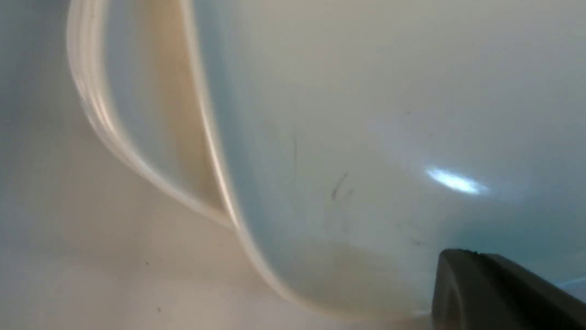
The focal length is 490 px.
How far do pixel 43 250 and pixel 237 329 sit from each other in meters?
0.071

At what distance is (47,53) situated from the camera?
16.0cm

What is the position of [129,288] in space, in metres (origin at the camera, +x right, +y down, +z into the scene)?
(-0.055, 0.041, 0.165)

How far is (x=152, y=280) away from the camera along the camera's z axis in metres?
0.168

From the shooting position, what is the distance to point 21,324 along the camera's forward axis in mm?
152

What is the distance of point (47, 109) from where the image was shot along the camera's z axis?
0.159 m

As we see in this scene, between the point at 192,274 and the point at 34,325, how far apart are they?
5.1 centimetres

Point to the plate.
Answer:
[376, 95]

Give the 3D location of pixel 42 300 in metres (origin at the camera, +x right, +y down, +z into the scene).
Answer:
(-0.078, 0.042, 0.154)

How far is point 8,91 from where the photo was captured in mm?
156

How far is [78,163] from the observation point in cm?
16.0

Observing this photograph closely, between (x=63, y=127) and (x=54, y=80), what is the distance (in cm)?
1.6

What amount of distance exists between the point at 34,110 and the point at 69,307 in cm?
6.4

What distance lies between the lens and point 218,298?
0.176 m

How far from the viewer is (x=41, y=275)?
15.4cm
